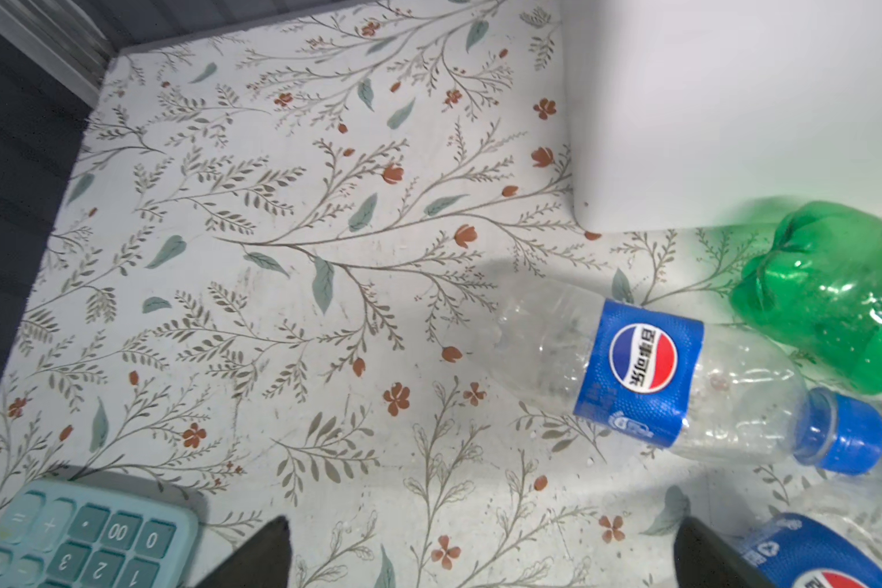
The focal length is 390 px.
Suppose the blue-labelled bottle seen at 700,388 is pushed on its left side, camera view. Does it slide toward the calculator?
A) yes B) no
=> B
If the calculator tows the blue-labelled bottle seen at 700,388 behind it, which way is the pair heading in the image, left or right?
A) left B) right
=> A
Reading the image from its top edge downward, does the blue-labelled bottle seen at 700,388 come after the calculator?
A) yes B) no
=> B
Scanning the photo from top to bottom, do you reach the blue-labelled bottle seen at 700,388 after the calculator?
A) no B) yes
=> A
